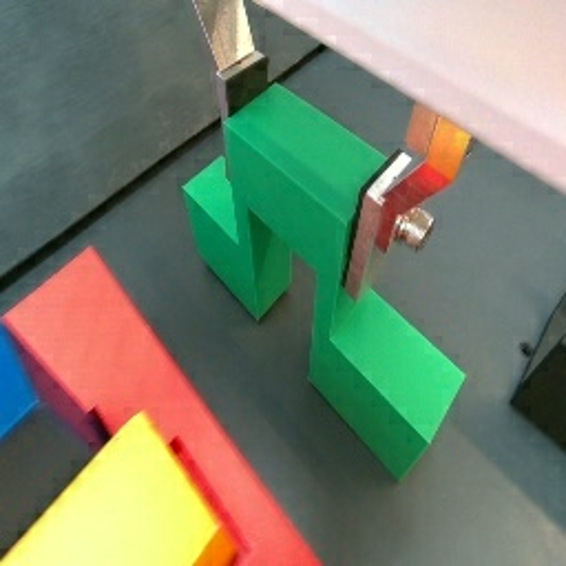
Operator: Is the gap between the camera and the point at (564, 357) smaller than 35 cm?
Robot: yes
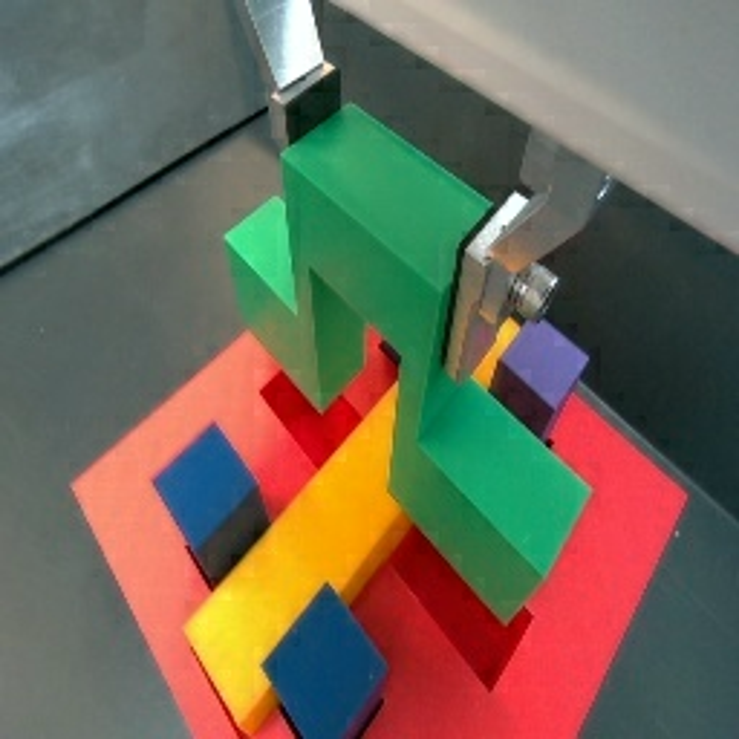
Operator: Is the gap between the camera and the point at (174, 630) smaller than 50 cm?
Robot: yes
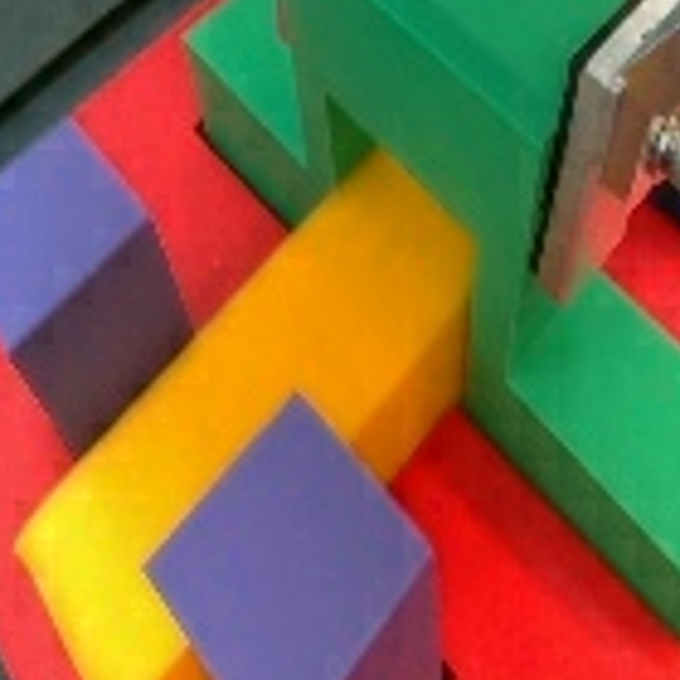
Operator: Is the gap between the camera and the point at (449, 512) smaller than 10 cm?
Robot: no
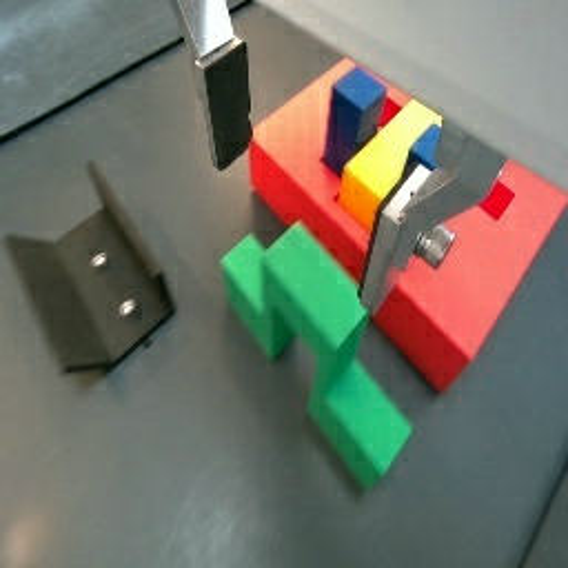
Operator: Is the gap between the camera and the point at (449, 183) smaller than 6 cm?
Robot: no
